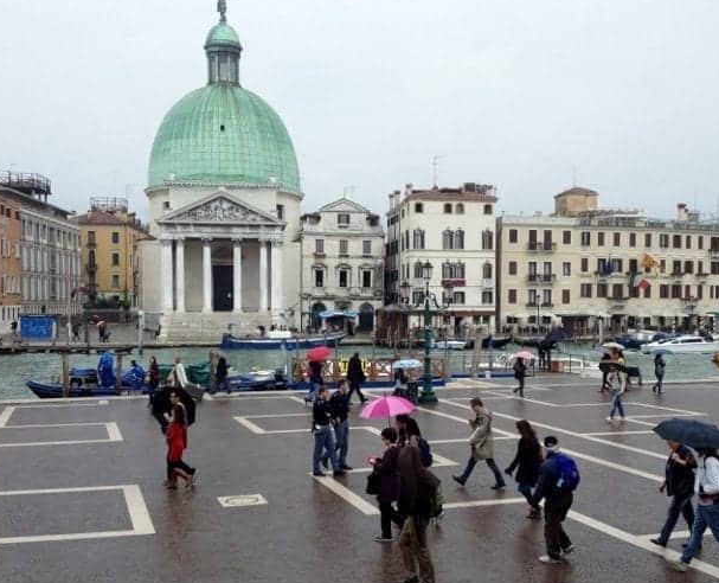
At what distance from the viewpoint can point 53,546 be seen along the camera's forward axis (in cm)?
1096

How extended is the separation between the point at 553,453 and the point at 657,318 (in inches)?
2873

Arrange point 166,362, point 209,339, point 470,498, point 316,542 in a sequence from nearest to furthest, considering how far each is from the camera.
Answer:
point 316,542 < point 470,498 < point 166,362 < point 209,339

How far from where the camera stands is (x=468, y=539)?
1130cm

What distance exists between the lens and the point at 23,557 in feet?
34.5

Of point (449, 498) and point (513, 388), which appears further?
point (513, 388)

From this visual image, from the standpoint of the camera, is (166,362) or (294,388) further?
(166,362)

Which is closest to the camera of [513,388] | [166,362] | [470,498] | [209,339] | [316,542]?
[316,542]

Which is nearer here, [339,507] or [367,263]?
[339,507]

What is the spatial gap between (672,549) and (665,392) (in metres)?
20.5

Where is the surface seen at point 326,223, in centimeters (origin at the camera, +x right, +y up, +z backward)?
(-318, 653, -7932)

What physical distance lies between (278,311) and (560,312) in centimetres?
2645

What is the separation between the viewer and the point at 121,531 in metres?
11.7

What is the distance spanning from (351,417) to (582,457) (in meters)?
7.70

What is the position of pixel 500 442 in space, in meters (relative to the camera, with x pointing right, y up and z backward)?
(3.23, -3.46, -18.93)

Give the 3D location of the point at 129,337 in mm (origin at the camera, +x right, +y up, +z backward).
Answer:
(-20772, -4122, -74828)

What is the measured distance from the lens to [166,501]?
525 inches

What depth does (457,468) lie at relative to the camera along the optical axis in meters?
16.1

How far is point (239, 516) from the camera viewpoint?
41.0 ft

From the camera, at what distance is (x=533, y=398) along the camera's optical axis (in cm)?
2770

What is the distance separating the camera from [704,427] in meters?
9.93

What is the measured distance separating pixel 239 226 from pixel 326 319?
11915 millimetres

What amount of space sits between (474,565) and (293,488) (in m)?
4.83
